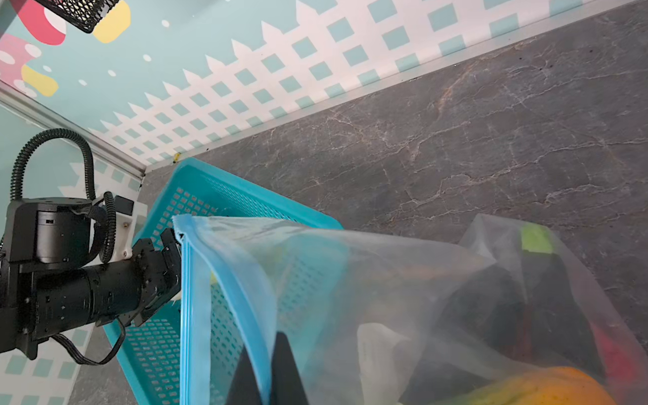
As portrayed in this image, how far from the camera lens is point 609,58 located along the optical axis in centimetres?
37.1

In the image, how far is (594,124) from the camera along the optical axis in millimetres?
356

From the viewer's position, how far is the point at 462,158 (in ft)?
1.328

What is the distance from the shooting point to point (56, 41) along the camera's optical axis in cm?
49.0

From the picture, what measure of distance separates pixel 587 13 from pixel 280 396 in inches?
19.74

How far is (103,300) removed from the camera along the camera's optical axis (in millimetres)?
331

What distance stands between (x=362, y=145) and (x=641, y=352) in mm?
308

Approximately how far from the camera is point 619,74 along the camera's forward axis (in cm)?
36.1

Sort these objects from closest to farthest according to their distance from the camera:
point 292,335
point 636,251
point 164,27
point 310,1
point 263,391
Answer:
point 263,391
point 292,335
point 636,251
point 310,1
point 164,27

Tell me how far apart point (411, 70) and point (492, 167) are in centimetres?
18.3

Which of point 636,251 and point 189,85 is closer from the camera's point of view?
point 636,251

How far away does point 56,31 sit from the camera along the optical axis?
0.474 metres

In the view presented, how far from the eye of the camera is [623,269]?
312 millimetres

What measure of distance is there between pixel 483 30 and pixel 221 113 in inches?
17.70

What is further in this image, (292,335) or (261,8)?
(261,8)

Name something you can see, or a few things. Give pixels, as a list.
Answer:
- light-blue zipper strip [192, 295]

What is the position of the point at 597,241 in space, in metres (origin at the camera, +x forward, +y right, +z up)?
(0.325, 0.221, -0.027)

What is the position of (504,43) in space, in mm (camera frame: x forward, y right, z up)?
(443, 219, 188)
